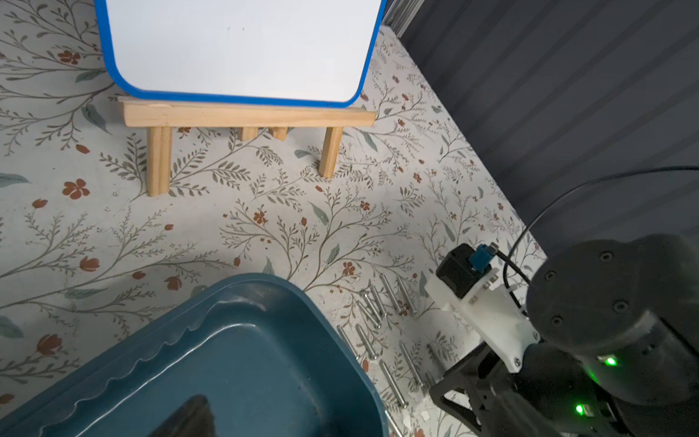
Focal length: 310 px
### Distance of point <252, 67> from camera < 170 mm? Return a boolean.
False

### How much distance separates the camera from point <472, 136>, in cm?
I'd estimate 65.5 cm.

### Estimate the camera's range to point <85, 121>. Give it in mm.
That's 266 mm.

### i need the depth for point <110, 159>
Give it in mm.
Roughly 262 mm from the viewpoint.

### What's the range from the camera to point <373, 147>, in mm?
Its depth is about 450 mm.

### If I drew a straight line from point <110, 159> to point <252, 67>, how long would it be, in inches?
That's roughly 5.5 in.

